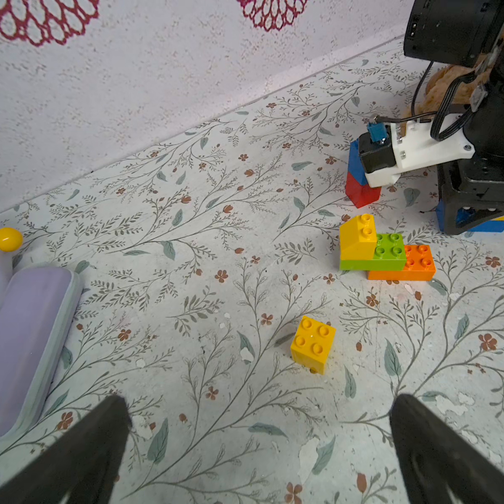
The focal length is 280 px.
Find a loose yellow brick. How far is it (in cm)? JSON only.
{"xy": [313, 342], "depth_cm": 24.7}
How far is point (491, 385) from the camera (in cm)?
24.1
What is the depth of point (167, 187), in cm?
45.1
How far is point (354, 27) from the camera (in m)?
0.594
